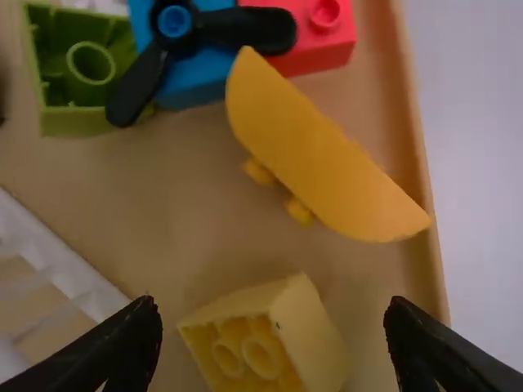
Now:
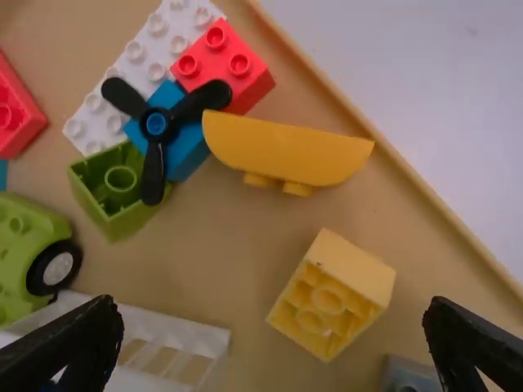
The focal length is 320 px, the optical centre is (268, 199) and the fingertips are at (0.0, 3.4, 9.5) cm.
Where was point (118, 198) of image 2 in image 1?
[75, 86]
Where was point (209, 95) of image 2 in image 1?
[264, 25]
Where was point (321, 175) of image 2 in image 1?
[342, 221]
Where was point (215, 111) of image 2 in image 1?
[258, 55]
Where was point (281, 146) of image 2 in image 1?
[313, 152]
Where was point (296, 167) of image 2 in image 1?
[316, 191]
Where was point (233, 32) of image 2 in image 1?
out of view
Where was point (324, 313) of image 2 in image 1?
[246, 363]
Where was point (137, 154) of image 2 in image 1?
[131, 46]
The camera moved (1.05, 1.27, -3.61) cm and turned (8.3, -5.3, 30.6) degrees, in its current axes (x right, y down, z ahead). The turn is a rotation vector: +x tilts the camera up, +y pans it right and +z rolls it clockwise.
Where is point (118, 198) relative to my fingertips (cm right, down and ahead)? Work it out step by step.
Same point in image 1: (75, 86)
Lens distortion: small
With the camera's turn undone = (75, 86) rotated by (-8.3, 5.3, -30.6) degrees = (99, 235)
Shift in y = 235 - 198 = 37 px
Pixels from centre = 235 - 199 = 36 px
Depth = (focal length * move down - pixels from centre * move ahead) / shift = (320 * 1.27 - 36 * (-3.61)) / 37 = (406.4 - (-129.96)) / 37 = 536.36 / 37 = 14.5 cm
Right of the camera = (x - centre x) * depth / focal length = (118 - 268) * 14.5 / 320 = -6.8 cm
Down from the camera = (y - centre y) * depth / focal length = (198 - 199) * 14.5 / 320 = 0.0 cm
Offset = (right, down, depth) - fingertips = (-6.8, 0.0, 14.5) - (0.0, 3.4, 9.5) = (-6.8, -3.4, 5.0) cm
Between the fingers? no
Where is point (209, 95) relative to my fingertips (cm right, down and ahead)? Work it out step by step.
Same point in image 1: (264, 25)
Lens distortion: small
With the camera's turn undone = (264, 25) rotated by (-8.3, 5.3, -30.6) degrees = (221, 97)
Shift in x = 221 - 209 = 12 px
Pixels from centre = 221 - 268 = -47 px
Depth = (focal length * move right - pixels from centre * move ahead) / shift = (320 * 1.05 - (-47) * (-3.61)) / 12 = (336 - 169.67) / 12 = 166.33 / 12 = 13.9 cm
Right of the camera = (x - centre x) * depth / focal length = (209 - 268) * 13.9 / 320 = -2.6 cm
Down from the camera = (y - centre y) * depth / focal length = (95 - 199) * 13.9 / 320 = -4.5 cm
Offset = (right, down, depth) - fingertips = (-2.6, -4.5, 13.9) - (0.0, 3.4, 9.5) = (-2.6, -7.9, 4.4) cm
Between the fingers? no
